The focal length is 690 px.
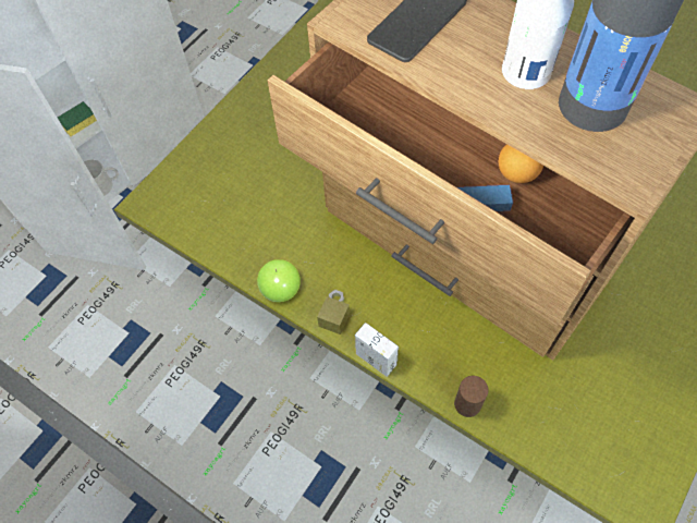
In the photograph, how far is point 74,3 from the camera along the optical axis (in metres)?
1.793

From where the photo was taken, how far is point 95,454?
707mm

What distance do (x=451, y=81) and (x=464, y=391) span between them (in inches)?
19.32

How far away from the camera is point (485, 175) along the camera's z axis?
102.0 cm

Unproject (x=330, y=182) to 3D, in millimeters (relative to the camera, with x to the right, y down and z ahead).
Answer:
(-33, -145, 1261)

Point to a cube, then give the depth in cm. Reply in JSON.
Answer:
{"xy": [333, 315], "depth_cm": 122.1}

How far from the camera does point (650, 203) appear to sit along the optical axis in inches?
31.99

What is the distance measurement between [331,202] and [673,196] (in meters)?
0.682

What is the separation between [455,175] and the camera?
1.022 m

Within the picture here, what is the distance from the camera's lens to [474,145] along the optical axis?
3.438ft

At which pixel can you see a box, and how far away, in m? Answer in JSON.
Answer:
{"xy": [376, 350], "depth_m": 1.139}

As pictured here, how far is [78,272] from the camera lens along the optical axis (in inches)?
88.62

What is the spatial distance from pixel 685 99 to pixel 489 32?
27.1cm

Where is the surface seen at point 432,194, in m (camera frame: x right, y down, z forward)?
(0.107, -0.085, 0.872)

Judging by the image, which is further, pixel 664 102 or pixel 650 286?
pixel 650 286

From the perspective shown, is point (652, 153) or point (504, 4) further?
point (504, 4)

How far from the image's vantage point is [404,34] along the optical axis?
37.20 inches

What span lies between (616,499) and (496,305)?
361 mm

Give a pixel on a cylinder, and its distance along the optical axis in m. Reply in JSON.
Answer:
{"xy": [471, 396], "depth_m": 1.104}

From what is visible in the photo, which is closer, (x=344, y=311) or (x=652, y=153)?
(x=652, y=153)
